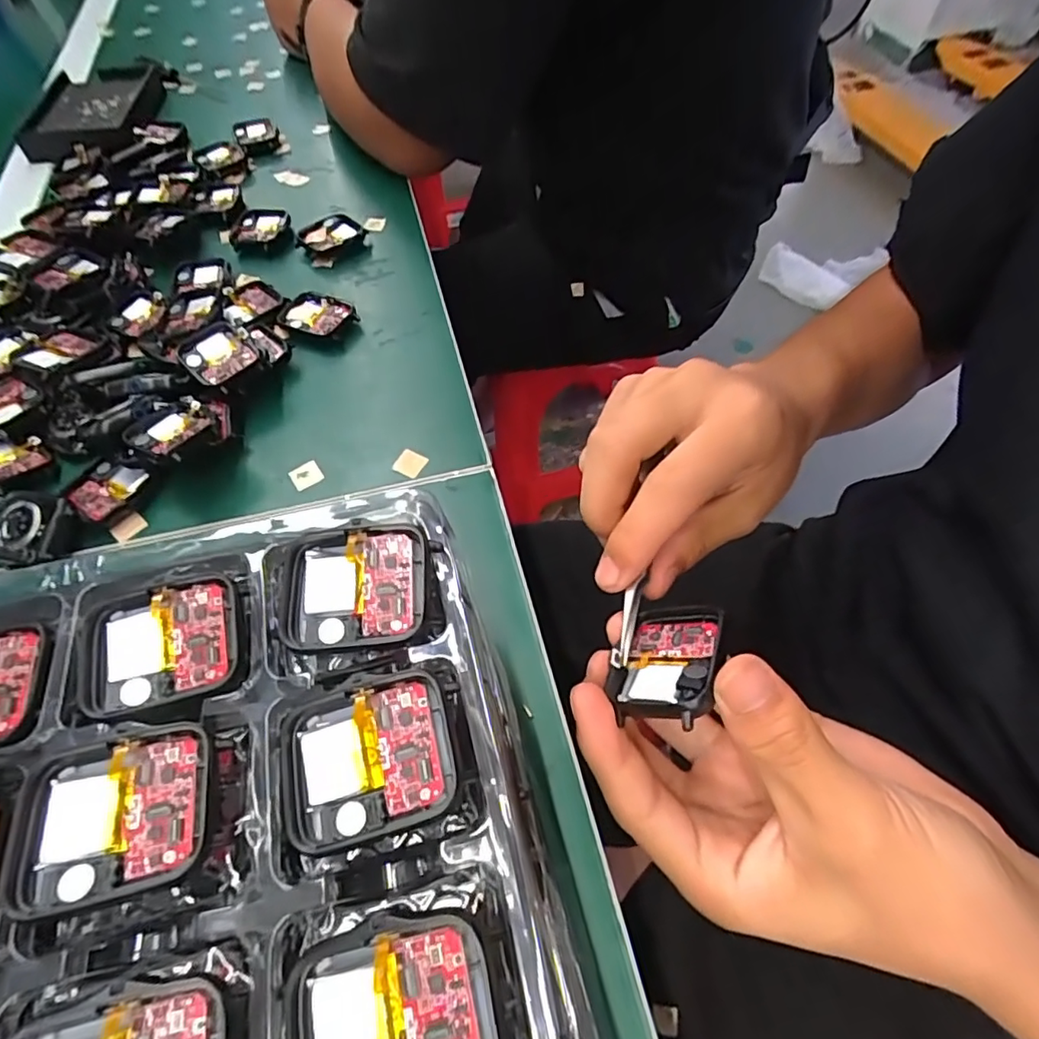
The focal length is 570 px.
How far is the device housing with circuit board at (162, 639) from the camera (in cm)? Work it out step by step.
Endpoints: (92, 647), (238, 647)
Real span ≈ 4.2 cm
Span in pixels = 238 - 92 = 146 px
Depth = focal length × real span / span in pixels = 570 × 4.2 / 146 = 16.4 cm
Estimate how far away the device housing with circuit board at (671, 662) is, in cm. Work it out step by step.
Endpoints: (683, 608), (684, 730)
Real span ≈ 4.1 cm
Span in pixels = √((684 - 683)² + (730 - 608)²) = 122 px
Depth = focal length × real span / span in pixels = 570 × 4.1 / 122 = 19.2 cm
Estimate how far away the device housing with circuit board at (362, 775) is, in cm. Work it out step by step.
Endpoints: (288, 788), (450, 743)
Real span ≈ 4.3 cm
Span in pixels = √((450 - 288)² + (788 - 743)²) = 168 px
Depth = focal length × real span / span in pixels = 570 × 4.3 / 168 = 14.6 cm
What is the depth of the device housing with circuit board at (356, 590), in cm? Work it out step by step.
Endpoints: (290, 590), (425, 590)
Real span ≈ 4.0 cm
Span in pixels = 425 - 290 = 135 px
Depth = focal length × real span / span in pixels = 570 × 4.0 / 135 = 16.9 cm
